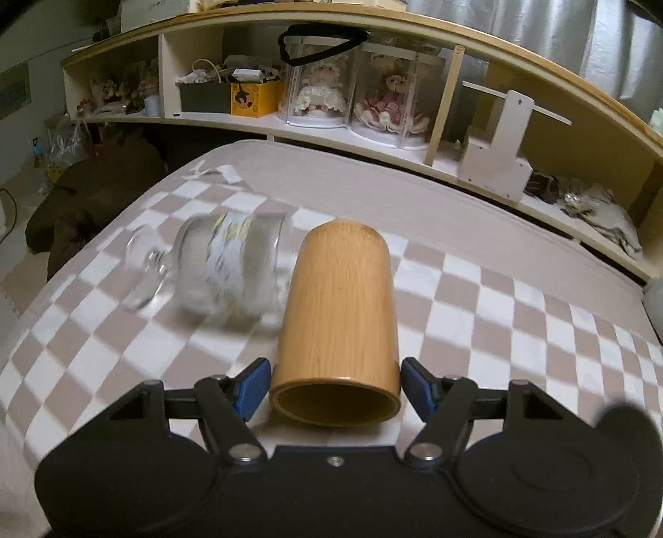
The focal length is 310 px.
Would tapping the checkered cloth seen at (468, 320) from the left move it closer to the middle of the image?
no
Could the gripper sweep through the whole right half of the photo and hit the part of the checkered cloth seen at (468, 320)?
yes
